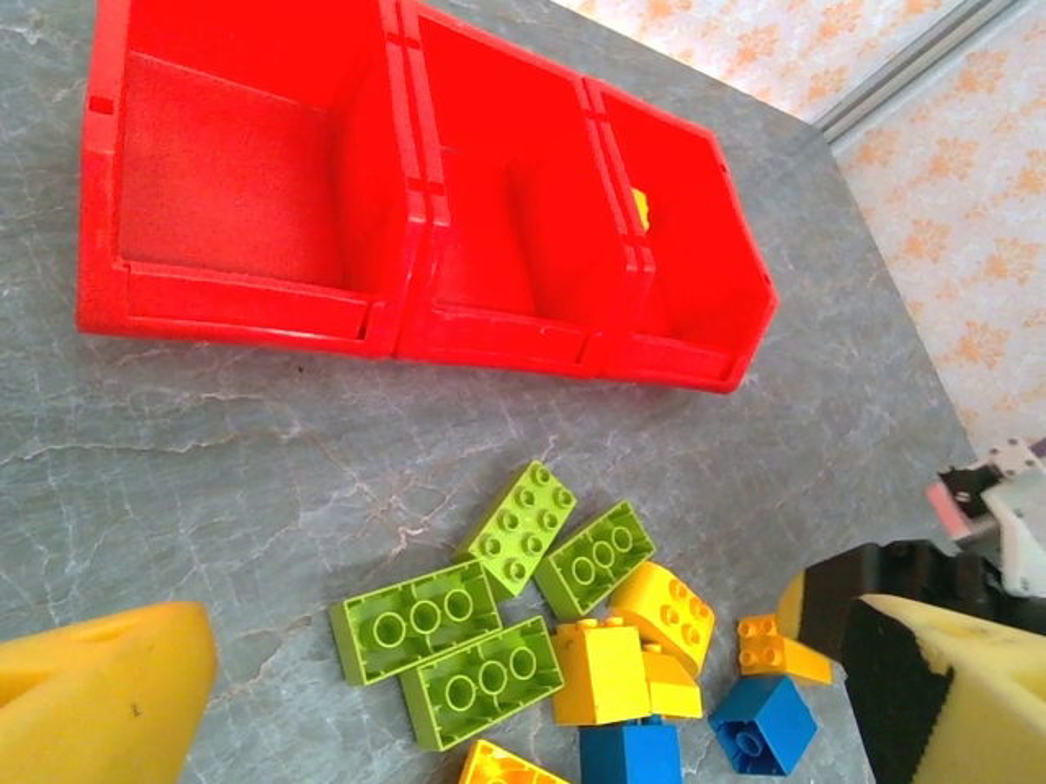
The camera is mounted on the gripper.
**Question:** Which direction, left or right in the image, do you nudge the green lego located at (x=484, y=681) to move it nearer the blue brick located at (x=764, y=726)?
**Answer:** right

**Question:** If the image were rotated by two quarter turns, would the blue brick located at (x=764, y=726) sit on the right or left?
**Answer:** left

